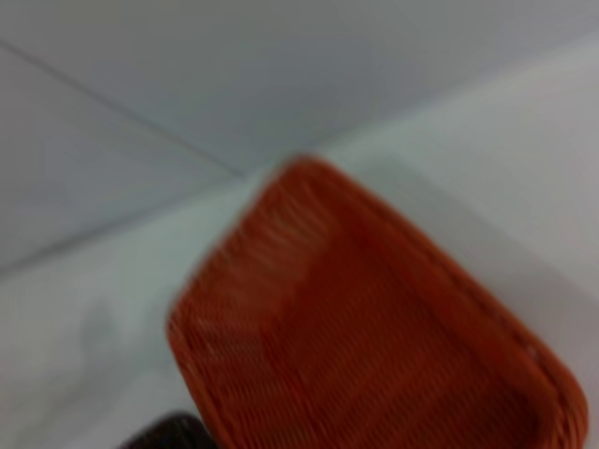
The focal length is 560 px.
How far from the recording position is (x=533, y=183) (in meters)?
0.406

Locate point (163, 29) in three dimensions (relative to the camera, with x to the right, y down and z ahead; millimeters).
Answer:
(-100, -138, 402)

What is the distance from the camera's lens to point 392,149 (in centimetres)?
49.6

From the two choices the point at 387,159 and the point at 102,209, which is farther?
the point at 102,209

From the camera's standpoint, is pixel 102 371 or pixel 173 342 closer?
pixel 173 342

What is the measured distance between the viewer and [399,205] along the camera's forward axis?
0.468 metres

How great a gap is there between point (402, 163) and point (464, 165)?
0.057m

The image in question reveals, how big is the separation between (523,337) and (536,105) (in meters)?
0.207

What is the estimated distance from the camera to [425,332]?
40.1 cm

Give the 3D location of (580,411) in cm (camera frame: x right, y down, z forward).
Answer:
(13.2, 8.9, 27.4)

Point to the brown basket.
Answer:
[168,432]

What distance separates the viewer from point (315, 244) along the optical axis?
466 mm

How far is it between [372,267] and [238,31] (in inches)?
7.98

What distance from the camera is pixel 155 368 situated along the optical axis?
54.9 cm

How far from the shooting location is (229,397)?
41.5 centimetres

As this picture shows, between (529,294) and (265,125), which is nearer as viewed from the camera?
(529,294)

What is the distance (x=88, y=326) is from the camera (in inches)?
25.41

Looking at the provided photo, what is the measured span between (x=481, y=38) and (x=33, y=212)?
505 millimetres

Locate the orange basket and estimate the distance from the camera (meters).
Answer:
(375,346), 0.421 meters
